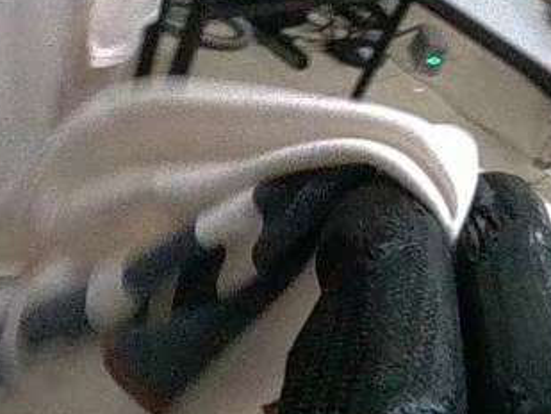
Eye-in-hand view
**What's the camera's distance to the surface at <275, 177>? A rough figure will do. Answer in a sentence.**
I'd estimate 10 cm.

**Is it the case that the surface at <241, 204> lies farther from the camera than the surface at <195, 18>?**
no

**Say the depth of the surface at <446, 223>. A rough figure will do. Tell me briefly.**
8 cm, roughly.

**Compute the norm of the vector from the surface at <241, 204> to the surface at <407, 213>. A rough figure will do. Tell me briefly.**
Roughly 3 cm in a straight line.

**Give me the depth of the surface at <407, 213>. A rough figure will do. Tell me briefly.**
8 cm from the camera.

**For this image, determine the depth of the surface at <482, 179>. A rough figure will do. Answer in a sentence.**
The camera is 9 cm from the surface at <482, 179>.

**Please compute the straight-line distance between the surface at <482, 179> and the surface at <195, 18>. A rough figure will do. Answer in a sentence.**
I get 87 cm.

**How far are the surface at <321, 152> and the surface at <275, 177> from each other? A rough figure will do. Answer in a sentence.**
I'd say 1 cm.

